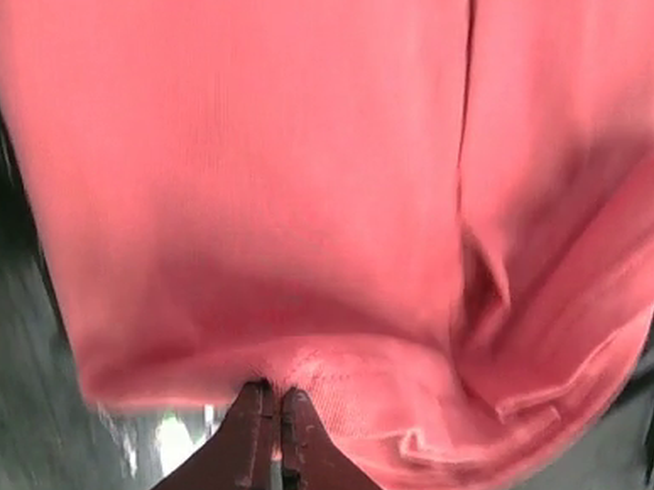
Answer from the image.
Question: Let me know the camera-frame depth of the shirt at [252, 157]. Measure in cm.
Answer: 18.6 cm

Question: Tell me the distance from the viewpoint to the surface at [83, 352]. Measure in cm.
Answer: 17.5 cm

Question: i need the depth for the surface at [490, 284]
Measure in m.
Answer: 0.246 m

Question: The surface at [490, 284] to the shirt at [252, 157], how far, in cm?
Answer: 10.8 cm

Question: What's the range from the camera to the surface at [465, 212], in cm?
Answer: 23.2 cm

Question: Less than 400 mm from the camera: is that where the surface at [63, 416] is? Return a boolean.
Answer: true

